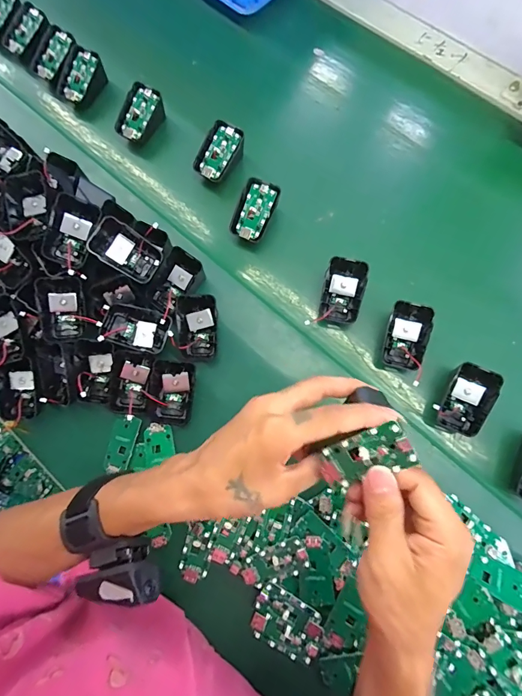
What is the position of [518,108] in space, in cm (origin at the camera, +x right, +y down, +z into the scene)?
(32.8, -30.6, 46.6)

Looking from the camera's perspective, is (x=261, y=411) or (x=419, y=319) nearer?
(x=261, y=411)

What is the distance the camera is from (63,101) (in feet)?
1.660

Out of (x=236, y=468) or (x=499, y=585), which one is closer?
(x=236, y=468)

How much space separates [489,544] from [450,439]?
0.099 meters

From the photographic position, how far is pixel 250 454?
9.67 inches

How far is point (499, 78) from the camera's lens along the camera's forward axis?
0.475 meters

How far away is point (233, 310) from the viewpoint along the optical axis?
420 mm

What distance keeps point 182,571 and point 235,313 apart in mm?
270

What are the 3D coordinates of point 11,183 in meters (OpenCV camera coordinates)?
(-0.261, -0.172, 0.389)

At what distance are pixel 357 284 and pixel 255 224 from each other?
0.138 metres

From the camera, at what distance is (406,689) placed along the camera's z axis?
0.240 meters

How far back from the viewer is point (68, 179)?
0.428 meters

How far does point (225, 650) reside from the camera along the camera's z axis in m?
0.369

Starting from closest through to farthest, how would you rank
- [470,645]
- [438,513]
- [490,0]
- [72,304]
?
[438,513], [470,645], [72,304], [490,0]

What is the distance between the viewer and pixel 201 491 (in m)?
0.256

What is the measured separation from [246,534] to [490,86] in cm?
62.1

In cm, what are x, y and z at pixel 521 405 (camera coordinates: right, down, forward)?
(42.5, 9.3, 61.1)

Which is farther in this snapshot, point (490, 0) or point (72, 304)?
point (490, 0)

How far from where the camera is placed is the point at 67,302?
406 mm

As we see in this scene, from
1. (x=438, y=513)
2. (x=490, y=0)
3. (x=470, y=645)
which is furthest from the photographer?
(x=490, y=0)

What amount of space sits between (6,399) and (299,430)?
1.134 feet

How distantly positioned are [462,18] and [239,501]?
26.95 inches
